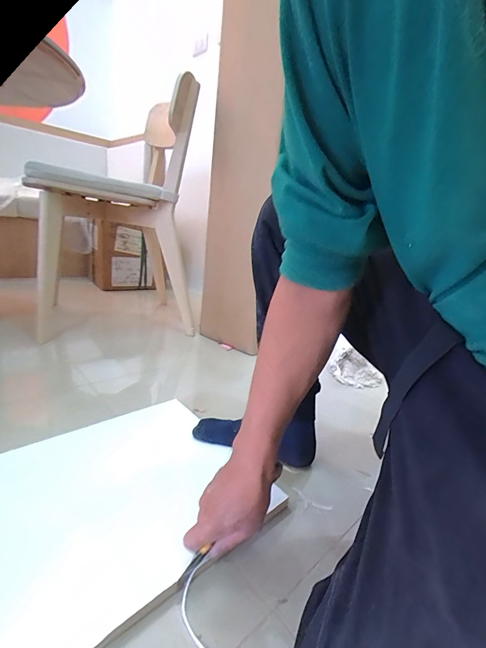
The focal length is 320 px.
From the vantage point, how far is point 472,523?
236 millimetres

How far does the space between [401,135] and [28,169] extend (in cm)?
90.0

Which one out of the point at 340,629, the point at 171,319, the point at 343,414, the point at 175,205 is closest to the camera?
the point at 340,629

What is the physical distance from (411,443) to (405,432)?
0.013 metres

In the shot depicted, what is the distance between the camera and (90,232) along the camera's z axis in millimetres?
1671

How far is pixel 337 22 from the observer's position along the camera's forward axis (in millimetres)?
198

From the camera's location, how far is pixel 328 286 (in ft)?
1.091

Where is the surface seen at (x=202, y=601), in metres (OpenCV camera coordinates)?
(-0.046, 0.311, 0.362)

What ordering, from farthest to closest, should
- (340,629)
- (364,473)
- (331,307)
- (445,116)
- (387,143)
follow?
(364,473), (331,307), (340,629), (387,143), (445,116)

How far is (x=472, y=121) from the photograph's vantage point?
0.163 meters

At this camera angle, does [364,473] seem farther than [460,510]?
Yes

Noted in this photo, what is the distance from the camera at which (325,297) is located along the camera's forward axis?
0.339 metres

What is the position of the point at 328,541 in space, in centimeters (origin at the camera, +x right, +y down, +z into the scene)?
(12.0, 30.5, 45.3)

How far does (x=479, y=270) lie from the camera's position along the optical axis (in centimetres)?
23.4

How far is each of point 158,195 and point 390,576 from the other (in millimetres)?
1060

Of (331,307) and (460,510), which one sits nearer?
(460,510)

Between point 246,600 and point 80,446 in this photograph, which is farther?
point 80,446

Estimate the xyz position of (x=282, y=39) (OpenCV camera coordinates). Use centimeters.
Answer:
(2.8, -20.4, 23.1)

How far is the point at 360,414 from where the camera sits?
0.885 meters

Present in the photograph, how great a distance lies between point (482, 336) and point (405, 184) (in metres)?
0.151

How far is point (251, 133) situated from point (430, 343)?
37.56 inches

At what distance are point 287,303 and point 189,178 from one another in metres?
0.888

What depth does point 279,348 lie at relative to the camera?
35.3 cm
